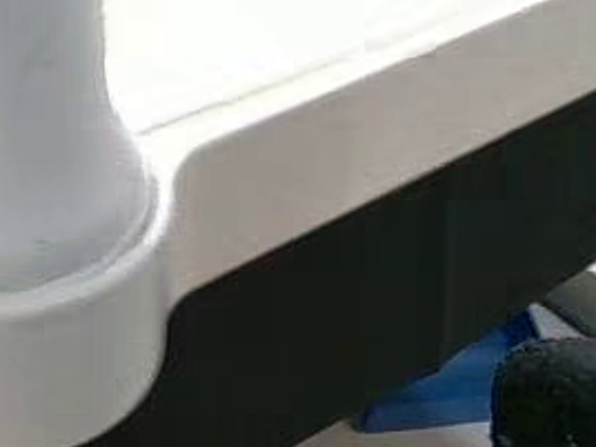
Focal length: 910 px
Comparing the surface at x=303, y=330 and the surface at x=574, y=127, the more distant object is the surface at x=574, y=127.
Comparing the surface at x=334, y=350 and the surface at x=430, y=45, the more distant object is the surface at x=334, y=350.
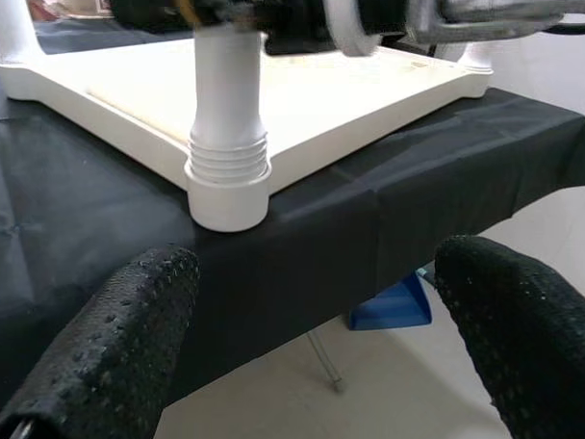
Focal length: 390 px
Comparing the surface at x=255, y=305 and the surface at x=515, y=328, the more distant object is the surface at x=255, y=305.
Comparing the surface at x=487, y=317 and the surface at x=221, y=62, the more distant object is the surface at x=221, y=62.
